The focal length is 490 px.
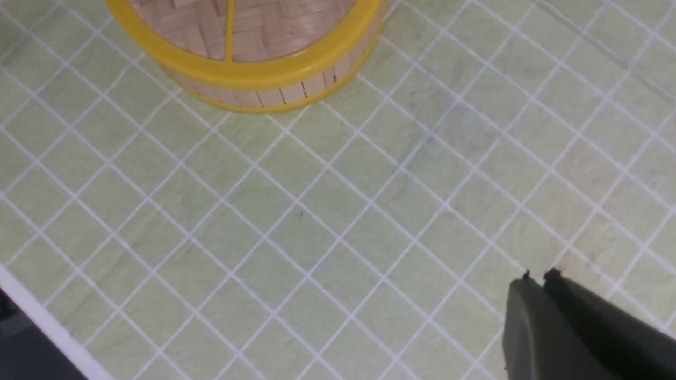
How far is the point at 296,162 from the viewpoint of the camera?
1.399ft

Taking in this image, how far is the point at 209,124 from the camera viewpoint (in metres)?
0.437

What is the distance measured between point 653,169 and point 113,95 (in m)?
0.476

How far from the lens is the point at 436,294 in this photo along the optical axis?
398 mm

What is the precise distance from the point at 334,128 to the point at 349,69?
0.052 metres

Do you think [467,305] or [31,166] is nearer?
[467,305]

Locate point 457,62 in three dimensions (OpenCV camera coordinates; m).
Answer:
(0.108, -0.115, 0.439)

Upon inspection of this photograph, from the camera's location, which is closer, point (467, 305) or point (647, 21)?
point (467, 305)

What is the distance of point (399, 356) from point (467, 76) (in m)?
0.249

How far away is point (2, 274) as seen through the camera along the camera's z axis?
41.7 centimetres

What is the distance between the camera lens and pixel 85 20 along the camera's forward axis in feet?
1.523

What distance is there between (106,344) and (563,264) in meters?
0.379

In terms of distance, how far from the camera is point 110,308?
407mm

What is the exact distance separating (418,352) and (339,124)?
203 mm

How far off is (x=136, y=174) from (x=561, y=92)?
0.379m

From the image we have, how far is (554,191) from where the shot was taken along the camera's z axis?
1.347ft

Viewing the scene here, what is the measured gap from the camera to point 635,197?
0.406 metres

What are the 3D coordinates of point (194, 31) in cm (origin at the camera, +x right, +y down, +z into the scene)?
(-10.9, -12.1, 37.9)

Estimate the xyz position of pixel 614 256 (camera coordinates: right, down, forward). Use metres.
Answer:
(0.228, 0.055, 0.397)

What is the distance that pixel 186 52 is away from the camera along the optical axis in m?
0.378
